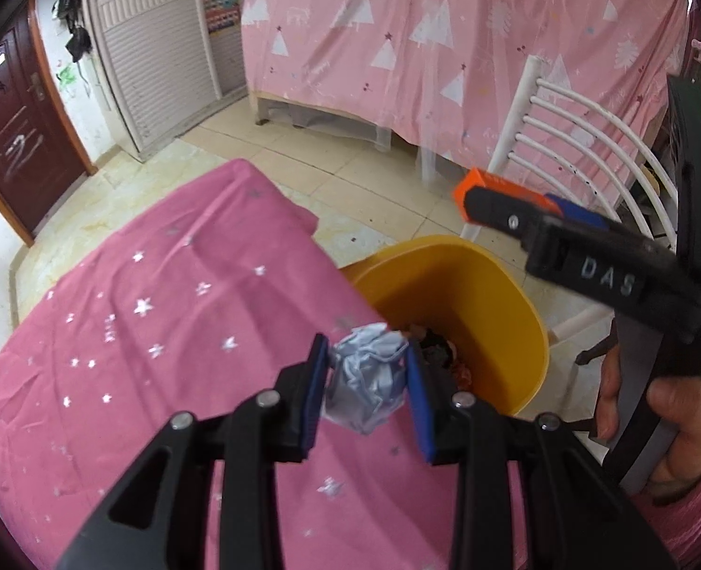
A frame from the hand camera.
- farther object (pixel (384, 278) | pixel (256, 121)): Pixel (256, 121)
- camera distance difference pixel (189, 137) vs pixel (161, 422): 1.499 m
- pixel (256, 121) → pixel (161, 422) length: 1.959 m
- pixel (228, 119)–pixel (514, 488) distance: 2.286 m
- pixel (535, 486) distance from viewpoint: 0.050 m
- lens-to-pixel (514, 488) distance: 0.108 m
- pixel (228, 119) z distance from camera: 1.716 m
